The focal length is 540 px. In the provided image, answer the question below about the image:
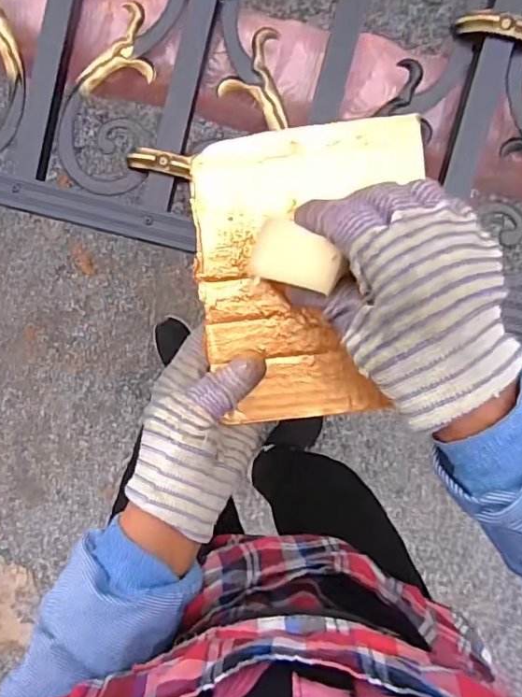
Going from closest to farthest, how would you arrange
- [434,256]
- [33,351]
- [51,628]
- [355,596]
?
[434,256]
[51,628]
[355,596]
[33,351]

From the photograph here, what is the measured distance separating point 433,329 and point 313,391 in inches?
4.59

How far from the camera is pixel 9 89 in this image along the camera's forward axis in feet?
1.696

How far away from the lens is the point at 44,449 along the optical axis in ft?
3.833

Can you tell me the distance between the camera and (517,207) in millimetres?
538

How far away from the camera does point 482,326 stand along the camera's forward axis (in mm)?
253

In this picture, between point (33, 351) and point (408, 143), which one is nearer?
point (408, 143)

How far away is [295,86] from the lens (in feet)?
1.763

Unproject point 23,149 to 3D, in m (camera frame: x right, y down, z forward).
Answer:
(-0.238, -0.197, 0.516)

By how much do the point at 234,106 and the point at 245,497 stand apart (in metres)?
0.868

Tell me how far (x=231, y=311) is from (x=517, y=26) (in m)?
0.396

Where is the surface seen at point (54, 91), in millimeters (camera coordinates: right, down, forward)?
(-206, -253, 518)

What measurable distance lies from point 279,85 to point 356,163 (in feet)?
0.838

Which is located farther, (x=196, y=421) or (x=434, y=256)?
(x=196, y=421)

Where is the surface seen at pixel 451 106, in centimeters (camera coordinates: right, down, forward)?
(17.5, -22.9, 54.8)

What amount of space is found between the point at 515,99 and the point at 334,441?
2.614ft

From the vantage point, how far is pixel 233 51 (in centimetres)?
52.3

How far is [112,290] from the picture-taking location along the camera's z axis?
3.735ft

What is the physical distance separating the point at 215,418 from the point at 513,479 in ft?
0.487

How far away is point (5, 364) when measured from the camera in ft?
3.779

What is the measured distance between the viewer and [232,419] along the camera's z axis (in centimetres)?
34.4

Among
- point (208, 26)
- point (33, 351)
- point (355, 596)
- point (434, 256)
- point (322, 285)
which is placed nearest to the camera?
point (434, 256)

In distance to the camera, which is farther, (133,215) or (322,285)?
(133,215)
